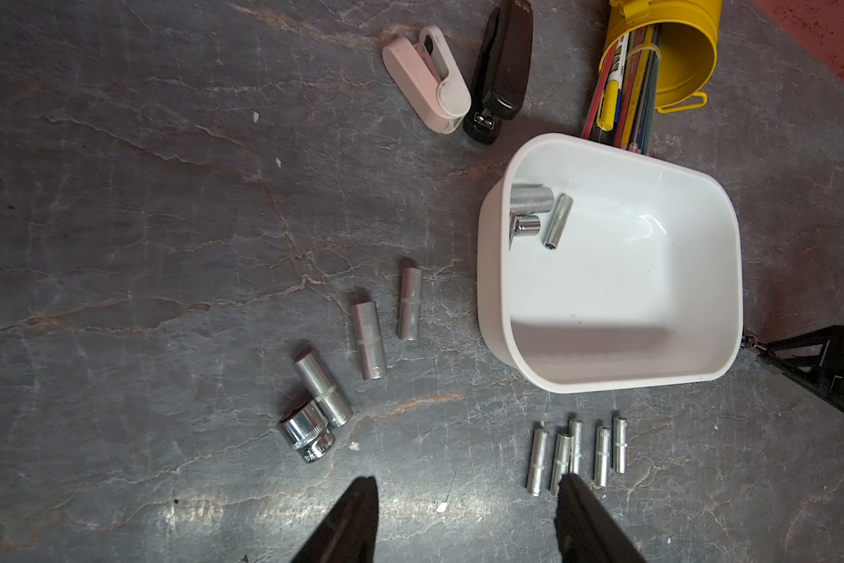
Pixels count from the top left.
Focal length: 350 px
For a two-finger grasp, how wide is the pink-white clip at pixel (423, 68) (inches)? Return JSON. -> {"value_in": 1.7}
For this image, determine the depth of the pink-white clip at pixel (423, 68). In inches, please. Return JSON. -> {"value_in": 9.7}
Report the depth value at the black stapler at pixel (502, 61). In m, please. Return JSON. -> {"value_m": 0.249}
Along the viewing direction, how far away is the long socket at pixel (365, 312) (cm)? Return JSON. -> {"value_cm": 23.0}
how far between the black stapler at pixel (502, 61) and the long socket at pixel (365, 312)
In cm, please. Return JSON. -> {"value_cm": 19.3}
